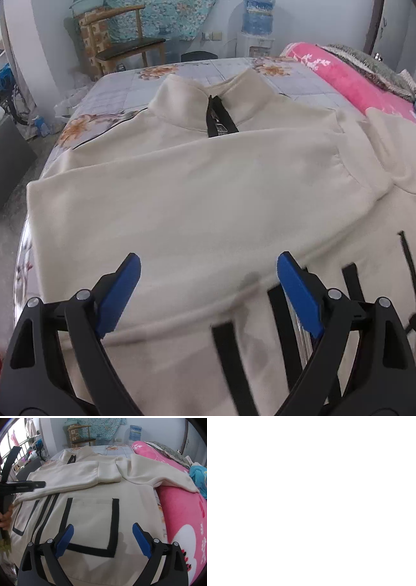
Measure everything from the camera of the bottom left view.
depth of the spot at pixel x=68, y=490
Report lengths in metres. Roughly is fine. That's 0.20 m.
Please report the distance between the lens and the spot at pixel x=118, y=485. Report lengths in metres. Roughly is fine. Maybe 0.20 m.
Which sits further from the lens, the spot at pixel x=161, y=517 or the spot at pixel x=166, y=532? The spot at pixel x=161, y=517 is farther.
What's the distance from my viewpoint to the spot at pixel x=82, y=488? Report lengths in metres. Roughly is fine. Looks like 0.20 m.
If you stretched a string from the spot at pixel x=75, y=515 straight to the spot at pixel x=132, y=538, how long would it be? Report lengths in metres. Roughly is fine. approx 0.13 m
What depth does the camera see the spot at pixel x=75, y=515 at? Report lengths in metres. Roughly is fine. 0.16 m or so.
